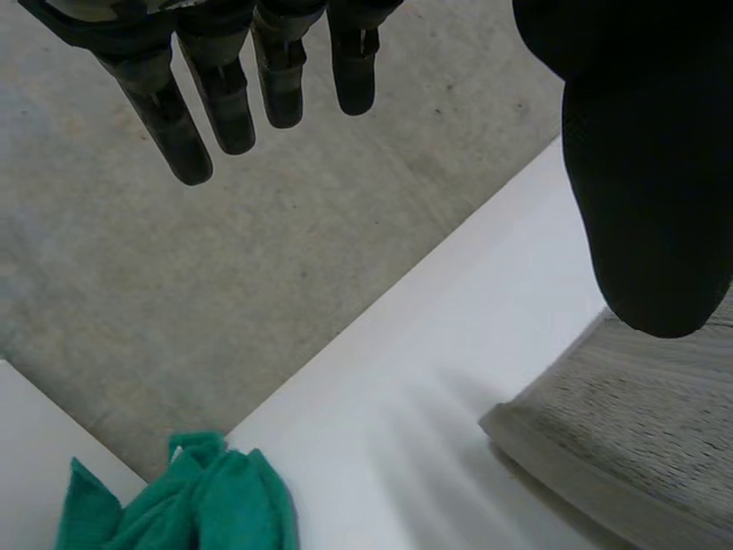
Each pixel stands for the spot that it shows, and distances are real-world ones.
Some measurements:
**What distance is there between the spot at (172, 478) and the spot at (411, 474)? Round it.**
0.35 m

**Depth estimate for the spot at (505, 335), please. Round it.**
0.34 m

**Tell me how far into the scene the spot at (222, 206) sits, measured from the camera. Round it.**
0.62 m

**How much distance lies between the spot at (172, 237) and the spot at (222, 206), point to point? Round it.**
0.08 m

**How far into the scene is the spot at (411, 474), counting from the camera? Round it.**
0.29 m

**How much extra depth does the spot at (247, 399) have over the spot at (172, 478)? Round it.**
0.15 m

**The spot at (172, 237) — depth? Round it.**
0.61 m

